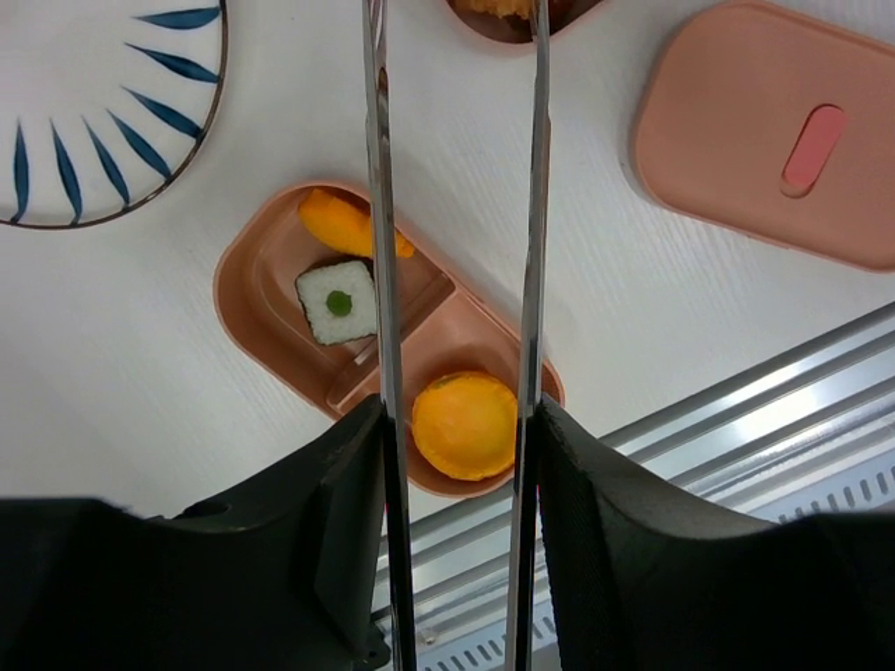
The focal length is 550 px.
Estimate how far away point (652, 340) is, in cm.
32.2
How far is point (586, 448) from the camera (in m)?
0.105
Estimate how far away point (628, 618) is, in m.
0.063
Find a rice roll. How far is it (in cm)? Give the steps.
Position in the image: (337, 294)
Edges: (330, 265), (349, 341)
Size in the image = sqrt((349 - 330)^2 + (341 - 265)^2) = 78 px
Actual size: about 4.1 cm
Depth = focal length * actual size / size in the image = 550 * 4.1 / 78 = 28.9 cm
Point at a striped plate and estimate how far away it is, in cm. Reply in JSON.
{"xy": [109, 83], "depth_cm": 26.4}
